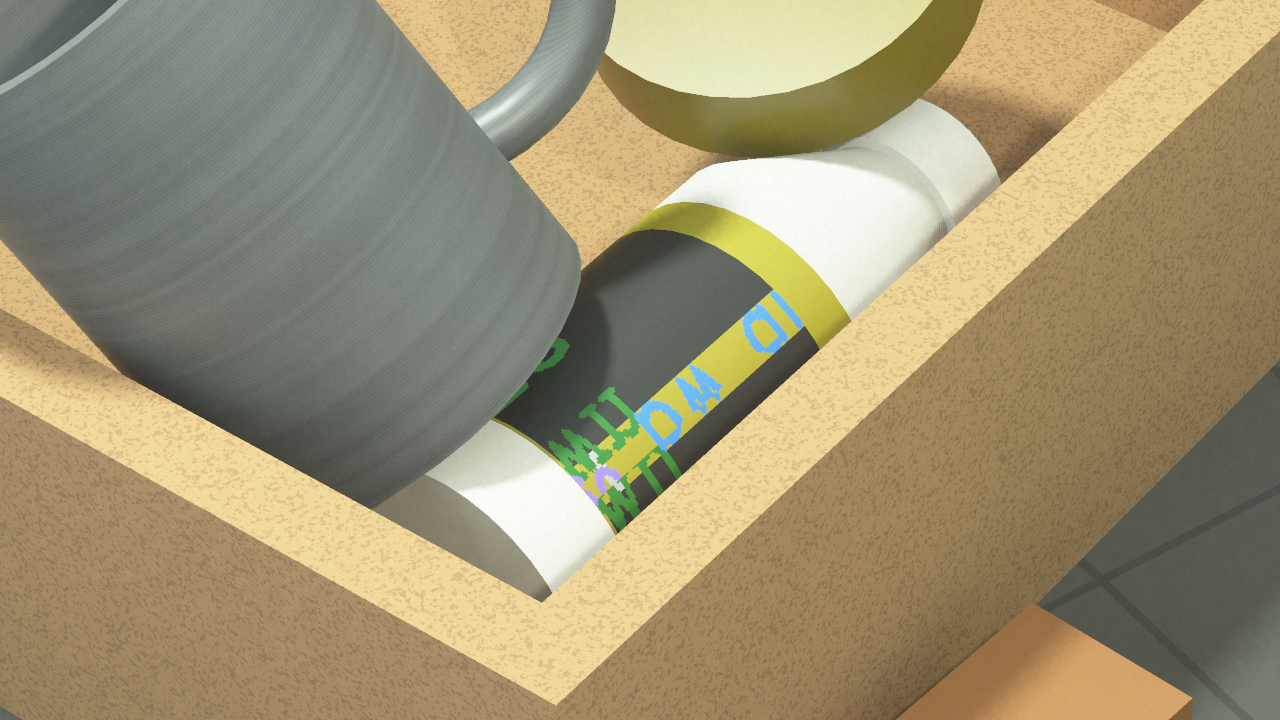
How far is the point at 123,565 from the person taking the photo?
2.266ft

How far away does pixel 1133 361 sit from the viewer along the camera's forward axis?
2.433 ft

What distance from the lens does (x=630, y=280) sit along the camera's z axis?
73.1 cm

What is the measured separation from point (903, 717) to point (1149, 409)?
83mm

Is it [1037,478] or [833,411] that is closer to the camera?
[833,411]

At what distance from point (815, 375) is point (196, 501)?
0.092 metres

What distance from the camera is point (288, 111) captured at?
0.671 meters

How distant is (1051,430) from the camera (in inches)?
28.63

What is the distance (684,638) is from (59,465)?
99 millimetres

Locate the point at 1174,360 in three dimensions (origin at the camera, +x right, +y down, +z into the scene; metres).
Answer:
(0.086, 0.000, 0.754)

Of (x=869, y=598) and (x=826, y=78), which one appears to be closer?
(x=869, y=598)

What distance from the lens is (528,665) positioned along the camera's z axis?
0.640 metres

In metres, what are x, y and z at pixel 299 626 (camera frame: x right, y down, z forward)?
(-0.049, 0.038, 0.667)

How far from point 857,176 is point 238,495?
0.449 feet

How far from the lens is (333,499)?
0.666m

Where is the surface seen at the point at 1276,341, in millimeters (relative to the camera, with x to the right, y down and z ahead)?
(107, -3, 785)

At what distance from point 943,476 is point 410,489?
80 millimetres

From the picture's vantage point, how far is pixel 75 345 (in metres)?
0.801

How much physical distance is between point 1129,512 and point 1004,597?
3.6cm

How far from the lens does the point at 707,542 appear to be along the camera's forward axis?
65.7 centimetres
